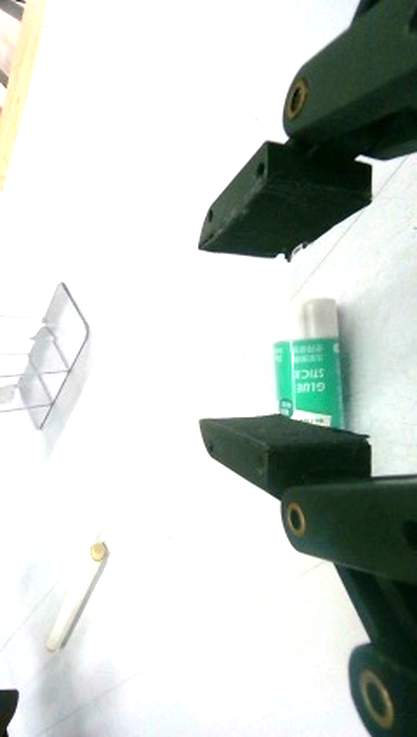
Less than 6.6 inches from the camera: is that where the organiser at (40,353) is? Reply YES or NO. NO
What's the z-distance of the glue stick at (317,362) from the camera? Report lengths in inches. 5.4
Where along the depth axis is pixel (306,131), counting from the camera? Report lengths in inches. 2.6
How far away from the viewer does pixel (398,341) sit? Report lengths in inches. 5.4
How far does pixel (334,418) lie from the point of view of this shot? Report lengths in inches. 5.4
